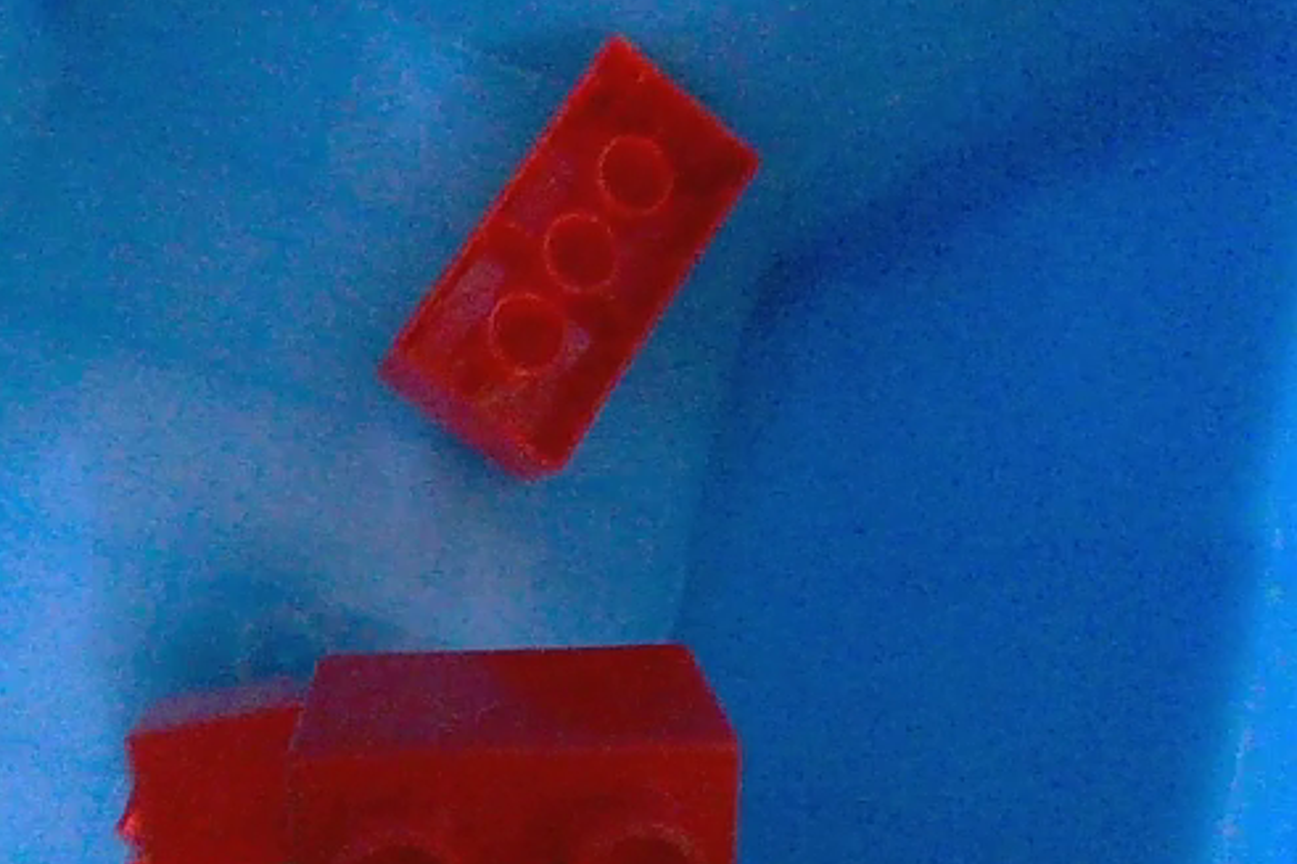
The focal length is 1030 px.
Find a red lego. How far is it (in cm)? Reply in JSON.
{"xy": [542, 310], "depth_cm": 16.1}
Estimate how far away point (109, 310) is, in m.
0.164
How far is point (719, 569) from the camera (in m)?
0.174
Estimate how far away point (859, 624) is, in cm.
13.6
